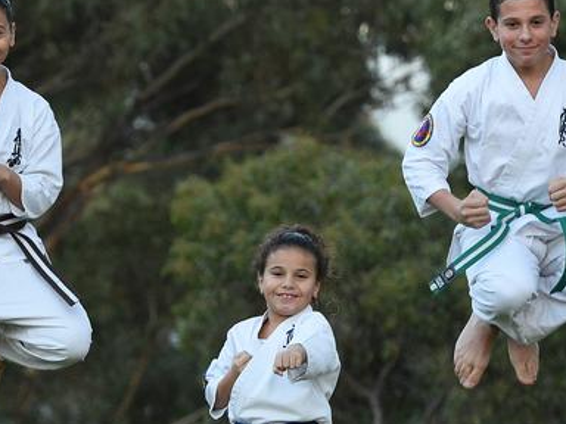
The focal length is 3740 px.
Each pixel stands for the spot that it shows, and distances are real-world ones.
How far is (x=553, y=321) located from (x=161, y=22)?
1070 inches

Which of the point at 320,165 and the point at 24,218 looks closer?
the point at 24,218

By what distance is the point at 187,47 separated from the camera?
154ft

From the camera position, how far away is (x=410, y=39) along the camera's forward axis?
148ft

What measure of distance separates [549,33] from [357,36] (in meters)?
29.6

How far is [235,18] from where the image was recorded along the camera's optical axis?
45.7 metres

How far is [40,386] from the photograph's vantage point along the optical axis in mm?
51292

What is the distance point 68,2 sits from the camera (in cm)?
4263

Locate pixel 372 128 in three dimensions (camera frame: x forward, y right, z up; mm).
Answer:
(51104, 1219, 1138)

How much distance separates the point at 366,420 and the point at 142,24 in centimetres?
816

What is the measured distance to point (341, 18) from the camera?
150 ft

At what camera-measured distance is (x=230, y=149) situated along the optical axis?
46409 millimetres

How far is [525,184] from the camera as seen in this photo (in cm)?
1725

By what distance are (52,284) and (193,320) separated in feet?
61.0

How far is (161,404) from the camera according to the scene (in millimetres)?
52232

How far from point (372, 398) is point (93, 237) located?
13.0 meters

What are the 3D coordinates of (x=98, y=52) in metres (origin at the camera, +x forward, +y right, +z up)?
(44.75, -2.21, 1.91)

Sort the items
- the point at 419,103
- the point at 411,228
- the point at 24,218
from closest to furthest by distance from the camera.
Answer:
1. the point at 24,218
2. the point at 411,228
3. the point at 419,103

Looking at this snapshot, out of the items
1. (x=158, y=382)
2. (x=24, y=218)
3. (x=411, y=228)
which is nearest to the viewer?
(x=24, y=218)

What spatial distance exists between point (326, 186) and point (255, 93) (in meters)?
12.0

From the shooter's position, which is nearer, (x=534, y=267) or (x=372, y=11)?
(x=534, y=267)

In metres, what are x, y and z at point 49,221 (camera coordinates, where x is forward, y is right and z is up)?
(46.80, -2.93, -0.12)

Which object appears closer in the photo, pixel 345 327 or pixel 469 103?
pixel 469 103
